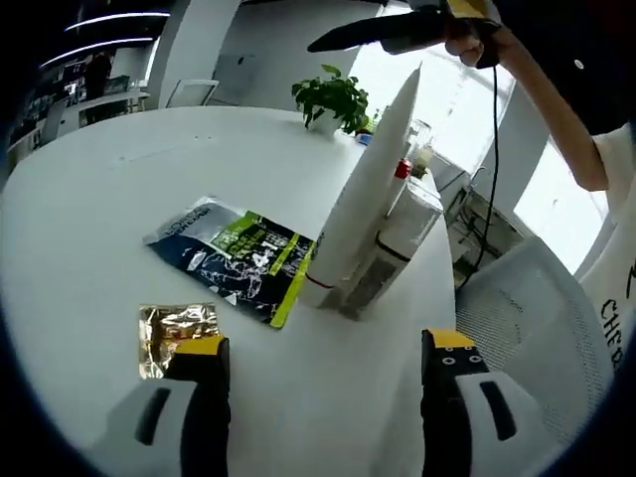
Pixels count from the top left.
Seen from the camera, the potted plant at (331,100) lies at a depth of 73 cm.
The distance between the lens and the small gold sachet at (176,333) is 11 cm.
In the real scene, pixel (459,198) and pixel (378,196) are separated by 226 cm, point to point.
